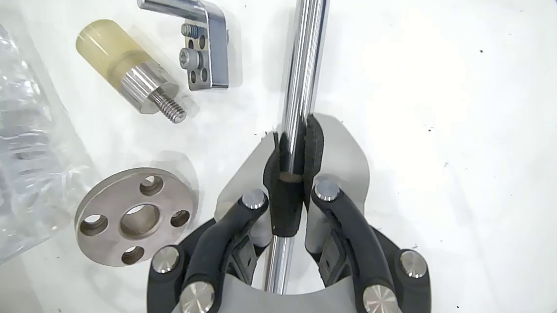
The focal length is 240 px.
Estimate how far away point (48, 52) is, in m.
0.13
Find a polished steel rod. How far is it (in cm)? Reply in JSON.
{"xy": [308, 42], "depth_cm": 10.1}
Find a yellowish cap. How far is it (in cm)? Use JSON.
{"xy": [121, 61], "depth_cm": 11.4}
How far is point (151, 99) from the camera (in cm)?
11.9
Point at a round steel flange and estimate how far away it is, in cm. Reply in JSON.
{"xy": [131, 221], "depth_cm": 12.4}
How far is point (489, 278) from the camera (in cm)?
14.6
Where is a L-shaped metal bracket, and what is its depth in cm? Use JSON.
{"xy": [205, 42], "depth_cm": 11.1}
